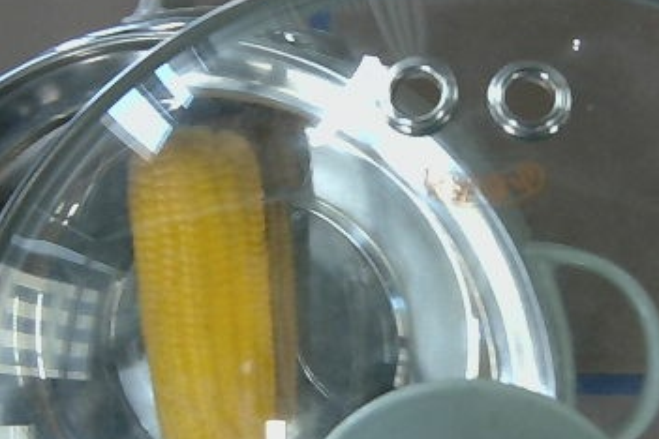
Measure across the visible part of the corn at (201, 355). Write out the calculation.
Real span ~ 4.2 cm
Edge pixels: (148, 361), (277, 348)
Apparent span = sqrt((277 - 148)**2 + (361 - 348)**2) = 130 px
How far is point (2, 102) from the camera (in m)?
0.28
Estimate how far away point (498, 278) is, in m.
0.27
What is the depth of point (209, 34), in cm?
20.0
